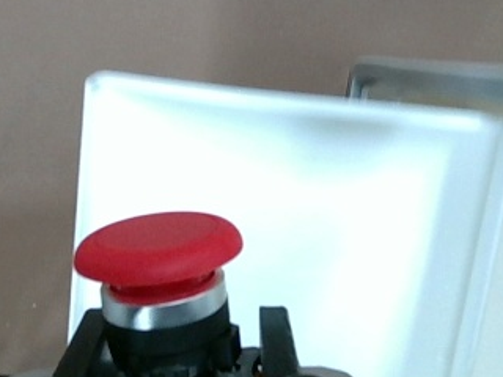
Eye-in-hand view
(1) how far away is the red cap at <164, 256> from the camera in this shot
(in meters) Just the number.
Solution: 0.137
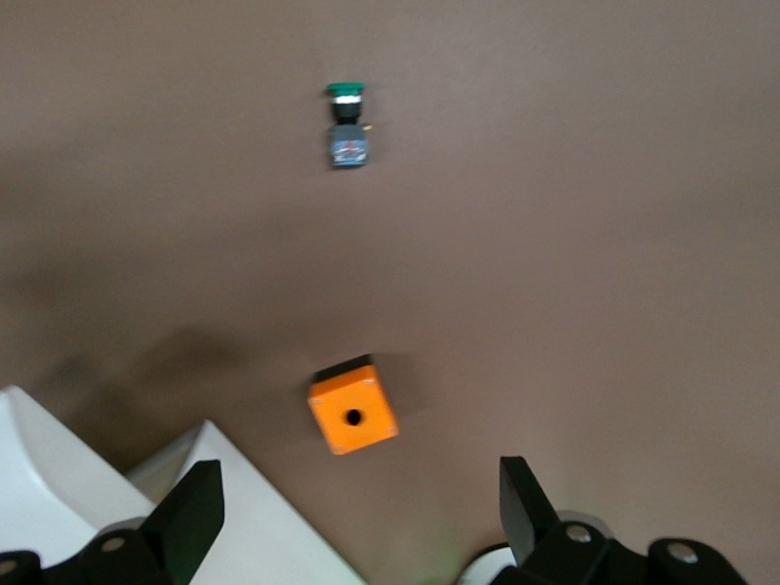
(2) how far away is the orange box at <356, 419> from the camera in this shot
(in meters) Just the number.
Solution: 0.530
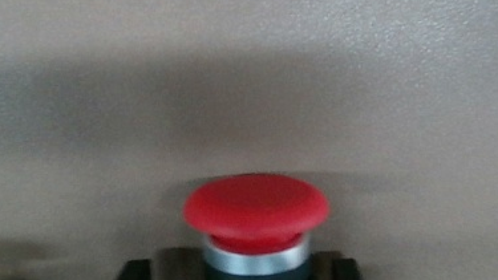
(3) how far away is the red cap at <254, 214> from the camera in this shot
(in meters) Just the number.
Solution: 0.139
